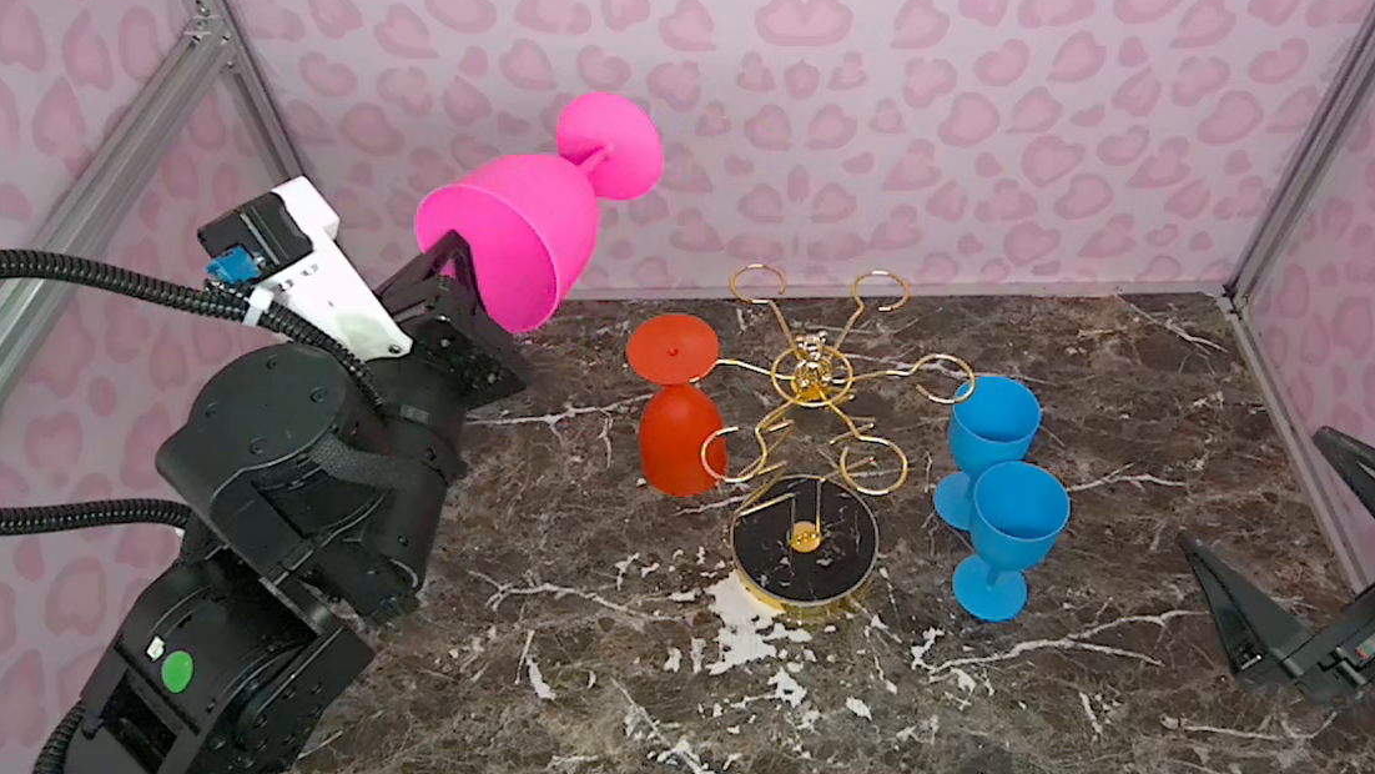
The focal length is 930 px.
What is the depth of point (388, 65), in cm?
101.9
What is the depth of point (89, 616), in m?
0.802
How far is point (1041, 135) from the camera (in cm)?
109.0
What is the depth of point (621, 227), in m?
1.188
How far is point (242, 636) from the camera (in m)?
0.365
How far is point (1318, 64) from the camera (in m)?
1.023
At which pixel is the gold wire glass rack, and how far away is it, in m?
(806, 526), 0.976 m
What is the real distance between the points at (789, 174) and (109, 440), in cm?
74.8
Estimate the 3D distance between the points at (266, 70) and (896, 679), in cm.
91.7
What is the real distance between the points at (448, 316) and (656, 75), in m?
0.671
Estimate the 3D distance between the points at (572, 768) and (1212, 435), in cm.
79.2
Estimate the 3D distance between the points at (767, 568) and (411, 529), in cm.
58.7
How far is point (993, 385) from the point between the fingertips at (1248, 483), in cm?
40.5
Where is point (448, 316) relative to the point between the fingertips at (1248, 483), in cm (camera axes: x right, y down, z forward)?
-40.8, -8.6, -7.4
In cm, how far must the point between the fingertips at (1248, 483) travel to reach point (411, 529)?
42.8
